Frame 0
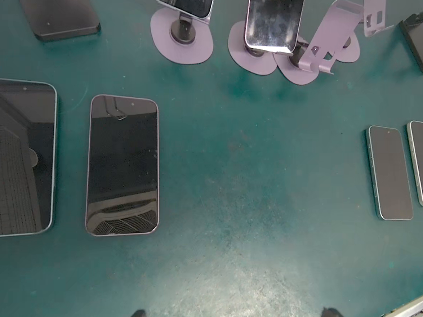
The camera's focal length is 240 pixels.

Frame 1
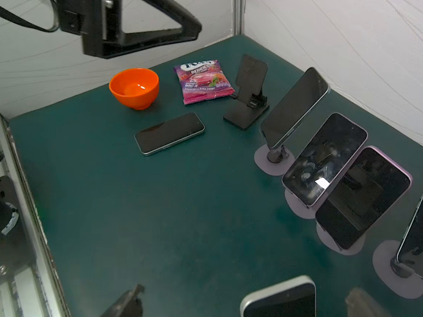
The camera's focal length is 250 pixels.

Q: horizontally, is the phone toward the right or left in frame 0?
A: left
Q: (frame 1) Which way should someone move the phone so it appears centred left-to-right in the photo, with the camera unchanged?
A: left
